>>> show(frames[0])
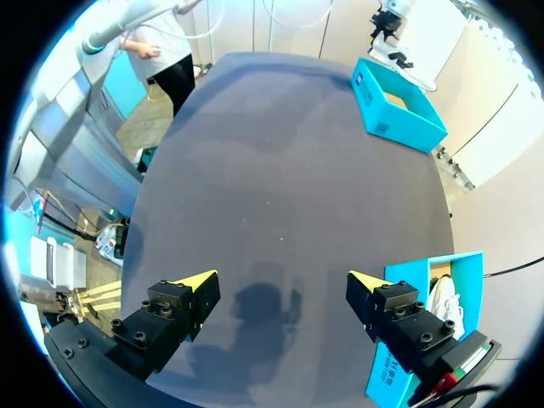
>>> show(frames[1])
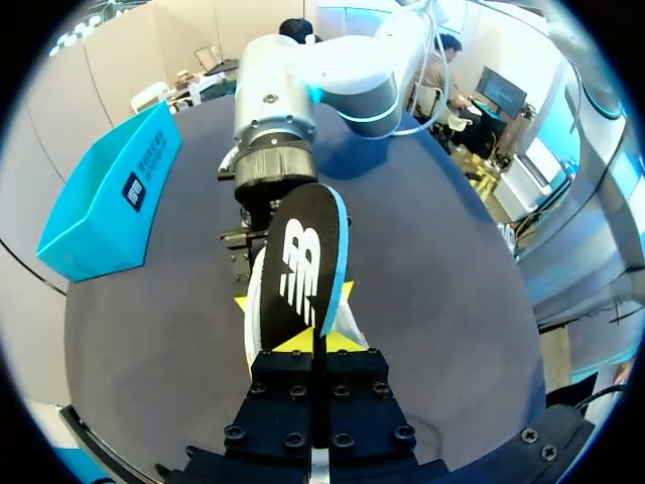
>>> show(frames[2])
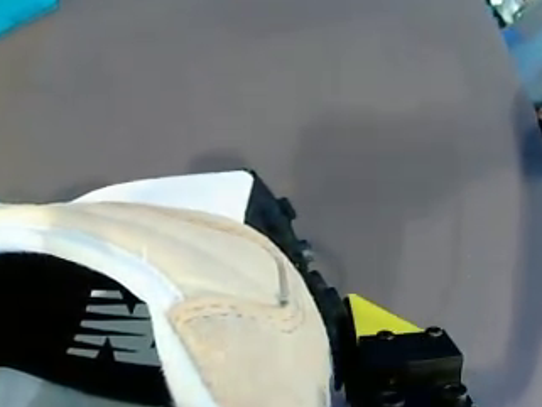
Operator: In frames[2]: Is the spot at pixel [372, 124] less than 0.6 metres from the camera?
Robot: yes
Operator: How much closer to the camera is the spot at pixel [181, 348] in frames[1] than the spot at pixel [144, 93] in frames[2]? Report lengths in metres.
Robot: 0.175 metres
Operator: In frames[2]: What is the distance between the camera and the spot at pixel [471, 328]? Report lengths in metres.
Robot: about 0.419 metres
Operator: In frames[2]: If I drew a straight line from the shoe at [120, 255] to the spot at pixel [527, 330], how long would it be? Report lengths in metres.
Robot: about 0.589 metres
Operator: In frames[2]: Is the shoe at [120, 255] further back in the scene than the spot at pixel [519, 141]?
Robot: no
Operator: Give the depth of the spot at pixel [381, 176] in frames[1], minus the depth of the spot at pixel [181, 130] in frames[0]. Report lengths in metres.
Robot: -0.094 metres
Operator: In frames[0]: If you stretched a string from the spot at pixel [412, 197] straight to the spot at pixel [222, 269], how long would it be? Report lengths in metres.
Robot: about 0.538 metres
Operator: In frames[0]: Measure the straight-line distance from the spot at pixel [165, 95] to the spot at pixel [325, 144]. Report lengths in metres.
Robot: about 2.428 metres
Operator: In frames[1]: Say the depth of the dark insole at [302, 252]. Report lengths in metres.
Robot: about 0.116 metres
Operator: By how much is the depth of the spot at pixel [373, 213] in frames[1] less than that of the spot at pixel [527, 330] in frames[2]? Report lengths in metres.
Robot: 0.116 metres
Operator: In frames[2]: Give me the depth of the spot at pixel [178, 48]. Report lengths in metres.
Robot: about 0.389 metres
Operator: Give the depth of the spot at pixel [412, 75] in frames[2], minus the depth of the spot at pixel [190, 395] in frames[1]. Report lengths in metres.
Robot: 0.241 metres
